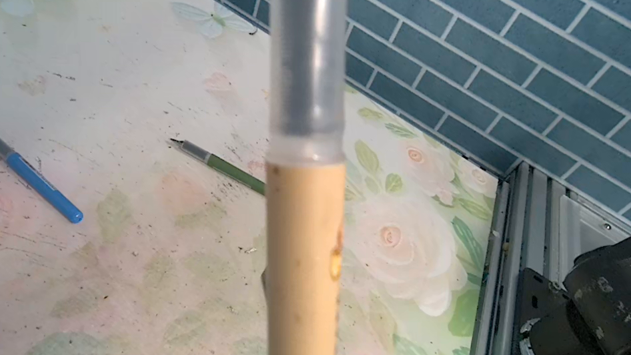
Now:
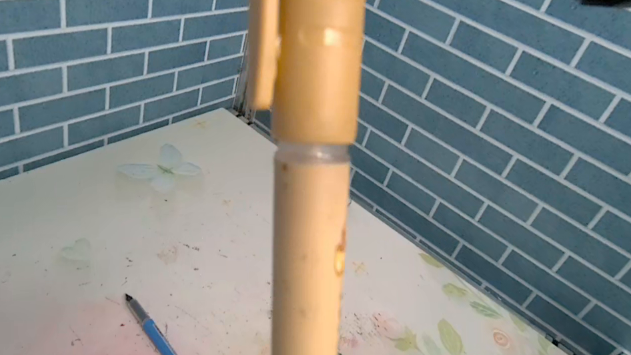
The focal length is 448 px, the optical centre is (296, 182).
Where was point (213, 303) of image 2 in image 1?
[98, 135]
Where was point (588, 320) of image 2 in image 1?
[494, 134]
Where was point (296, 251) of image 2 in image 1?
moved
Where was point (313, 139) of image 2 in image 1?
moved
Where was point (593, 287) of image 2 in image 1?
[501, 99]
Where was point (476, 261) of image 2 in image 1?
[391, 87]
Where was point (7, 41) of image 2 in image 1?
out of view
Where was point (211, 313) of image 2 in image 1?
[96, 145]
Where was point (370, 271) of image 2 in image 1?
hidden
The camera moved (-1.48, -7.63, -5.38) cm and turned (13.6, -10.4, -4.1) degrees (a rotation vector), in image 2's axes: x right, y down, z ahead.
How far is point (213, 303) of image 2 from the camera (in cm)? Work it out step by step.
Match in image 1: (98, 135)
Lens distortion: small, but non-square pixels can throw off triangulation
Depth by eye ≈ 51.5 cm
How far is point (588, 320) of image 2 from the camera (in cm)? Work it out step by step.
Match in image 1: (494, 134)
Lens distortion: small, but non-square pixels can throw off triangulation
Depth by eye ≈ 65.5 cm
